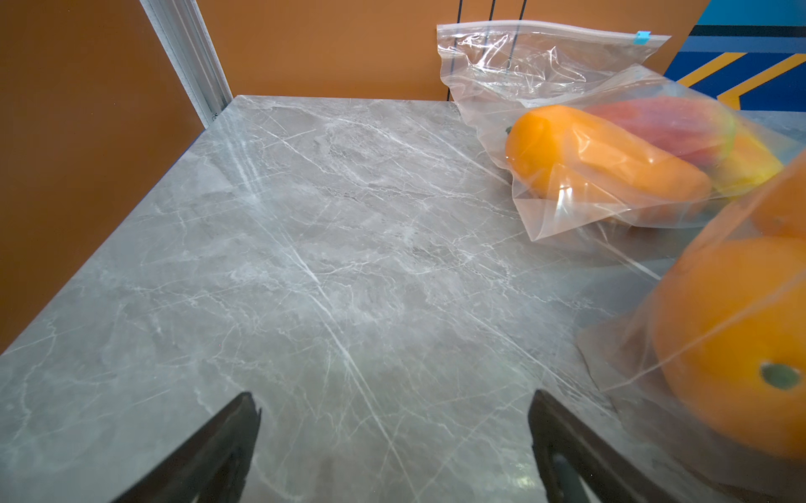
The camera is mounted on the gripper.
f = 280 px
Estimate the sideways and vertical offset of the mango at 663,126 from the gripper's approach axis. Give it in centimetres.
right: 21.5; up: 6.6
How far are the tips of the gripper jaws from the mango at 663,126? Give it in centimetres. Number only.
28.7
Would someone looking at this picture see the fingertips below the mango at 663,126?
yes
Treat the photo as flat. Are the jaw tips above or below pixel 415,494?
above
